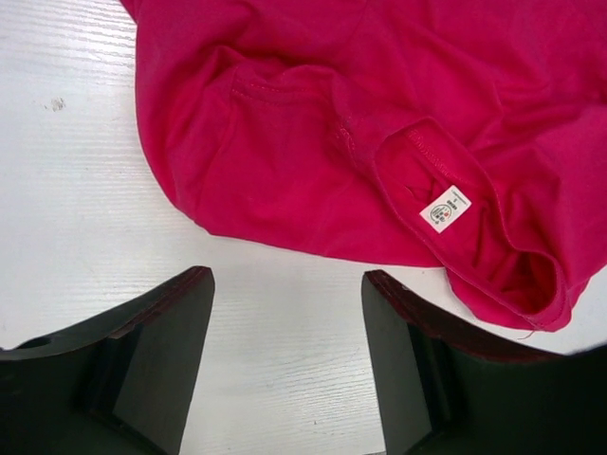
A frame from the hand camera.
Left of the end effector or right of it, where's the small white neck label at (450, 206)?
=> right
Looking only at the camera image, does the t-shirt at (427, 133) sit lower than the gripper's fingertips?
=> no
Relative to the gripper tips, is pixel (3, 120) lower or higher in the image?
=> higher
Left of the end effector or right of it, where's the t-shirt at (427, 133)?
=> right
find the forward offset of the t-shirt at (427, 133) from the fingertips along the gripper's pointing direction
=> 5.4 inches
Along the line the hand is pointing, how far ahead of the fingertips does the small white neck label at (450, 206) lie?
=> 4.3 inches
